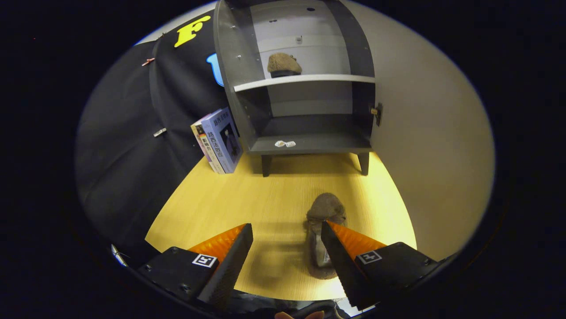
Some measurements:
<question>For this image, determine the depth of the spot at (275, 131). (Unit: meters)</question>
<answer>Around 0.481 m</answer>
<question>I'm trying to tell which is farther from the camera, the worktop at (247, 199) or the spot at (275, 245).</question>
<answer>The worktop at (247, 199)</answer>
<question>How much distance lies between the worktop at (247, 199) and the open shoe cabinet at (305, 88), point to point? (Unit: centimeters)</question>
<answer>Around 52.8 cm</answer>
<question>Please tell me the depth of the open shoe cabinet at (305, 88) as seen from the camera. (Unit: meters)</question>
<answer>Around 0.520 m</answer>
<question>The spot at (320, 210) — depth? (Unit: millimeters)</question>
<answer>Around 265 mm</answer>
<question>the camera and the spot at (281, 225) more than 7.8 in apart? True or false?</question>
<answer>True</answer>
